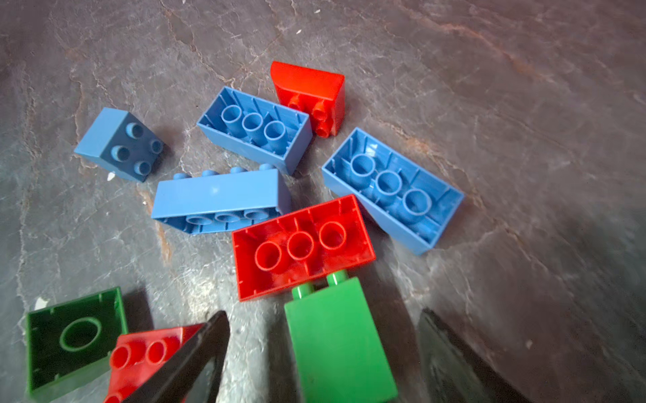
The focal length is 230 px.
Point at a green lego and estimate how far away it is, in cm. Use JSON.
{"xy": [342, 363], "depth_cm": 8.2}
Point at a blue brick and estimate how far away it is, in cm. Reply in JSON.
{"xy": [407, 199], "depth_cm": 11.4}
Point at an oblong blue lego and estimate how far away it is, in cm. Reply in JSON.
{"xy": [214, 202], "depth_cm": 11.1}
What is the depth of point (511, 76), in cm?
16.0
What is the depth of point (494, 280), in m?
0.115
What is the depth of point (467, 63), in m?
0.168
